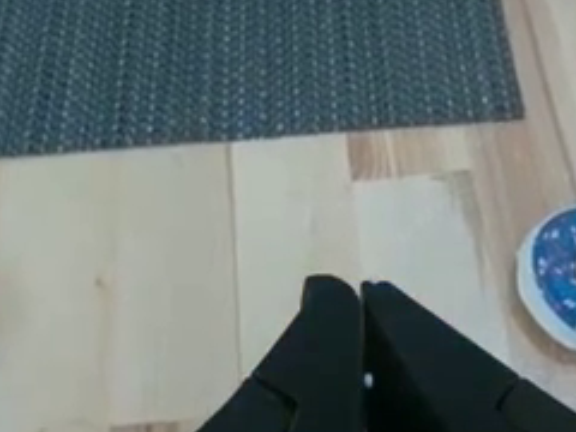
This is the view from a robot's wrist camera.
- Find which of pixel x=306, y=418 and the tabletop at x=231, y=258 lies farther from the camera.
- The tabletop at x=231, y=258
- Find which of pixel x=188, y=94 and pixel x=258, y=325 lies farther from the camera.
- Pixel x=188, y=94
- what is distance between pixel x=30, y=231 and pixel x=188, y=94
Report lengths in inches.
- 3.2 in
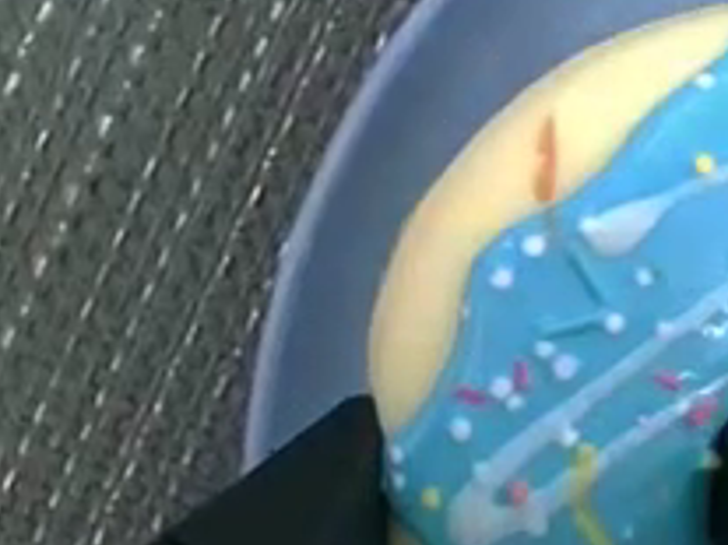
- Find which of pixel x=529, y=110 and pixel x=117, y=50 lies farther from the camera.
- Pixel x=117, y=50
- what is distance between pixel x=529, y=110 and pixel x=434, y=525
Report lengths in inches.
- 1.3 in
